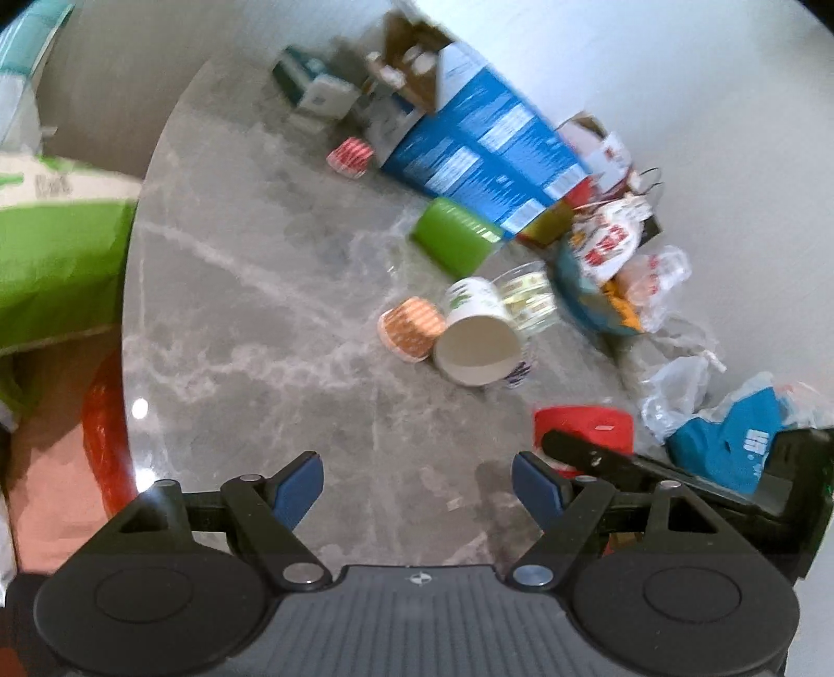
Input: If I'm looking through this camera, how far away is the orange dotted cup at (409, 327)?
Output: 283 mm
Input: Jaw opening for the green cup at (450, 234)?
Output: 81 mm
Input: How wide does the hand have to open to take the orange dotted cup at (409, 327)?
Output: 47 mm
Input: Compute the depth of the white paper cup at (479, 346) in camera coordinates.
Output: 299 mm
